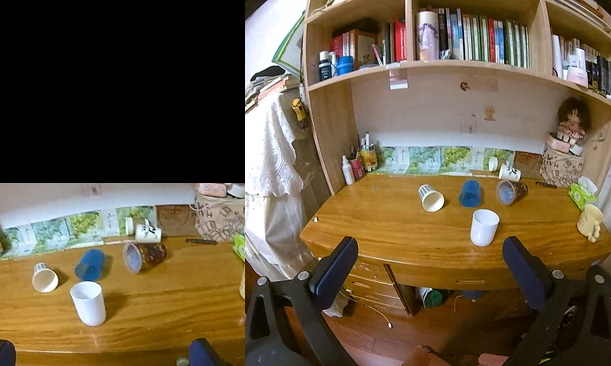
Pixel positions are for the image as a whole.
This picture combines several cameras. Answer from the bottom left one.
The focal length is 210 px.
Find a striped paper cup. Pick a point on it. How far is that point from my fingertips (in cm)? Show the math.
Where the fingertips would meet: at (105, 338), depth ≈ 12.9 cm
Striped paper cup: at (45, 277), depth ≈ 58.6 cm
Ahead = object depth − fingertip depth = 58.6 − 12.9 = 45.7 cm
Right of the fingertips ≈ -16.7 cm
Down from the fingertips ≈ -4.5 cm
Distance = √(ahead² + right² + down²) = √(45.7² + (-16.7)² + (-4.5)²) = 48.9 cm
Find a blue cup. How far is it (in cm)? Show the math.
Location: (90, 264)
Edge pixels: (80, 259), (103, 273)
Apparent span = √((103 − 80)² + (273 − 259)²) = 27 px
Physical span ≈ 7.5 cm
Distance = focal length × physical span ÷ apparent span = 210 × 7.5 ÷ 27 = 58.3 cm
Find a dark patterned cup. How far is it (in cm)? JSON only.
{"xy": [144, 256], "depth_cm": 55.6}
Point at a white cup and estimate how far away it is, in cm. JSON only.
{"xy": [88, 303], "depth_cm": 42.0}
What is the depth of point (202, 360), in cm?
9.0
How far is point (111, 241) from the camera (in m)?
0.778
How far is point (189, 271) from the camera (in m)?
0.567
